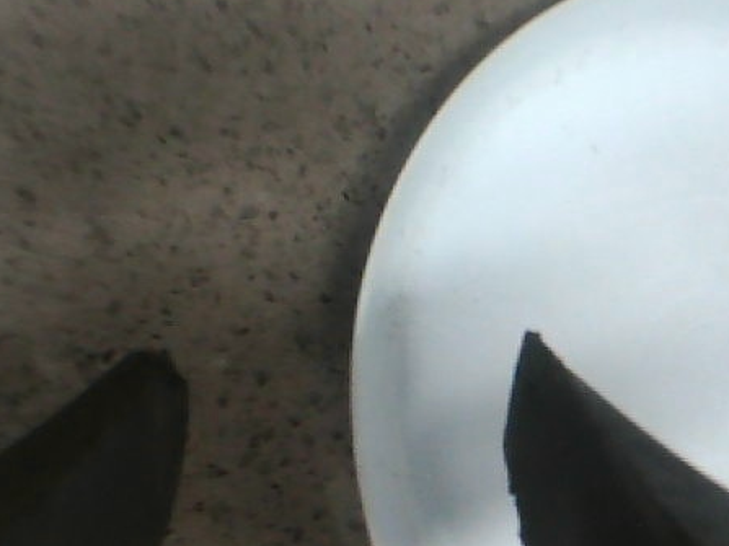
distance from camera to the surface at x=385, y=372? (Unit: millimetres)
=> 151 millimetres
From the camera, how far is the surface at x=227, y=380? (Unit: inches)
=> 6.2 inches
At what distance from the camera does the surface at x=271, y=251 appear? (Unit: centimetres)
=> 16.2 centimetres
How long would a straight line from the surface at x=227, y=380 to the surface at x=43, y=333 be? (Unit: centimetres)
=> 3.6 centimetres
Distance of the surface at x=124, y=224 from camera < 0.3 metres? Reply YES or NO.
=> YES
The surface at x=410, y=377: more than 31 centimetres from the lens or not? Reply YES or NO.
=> NO
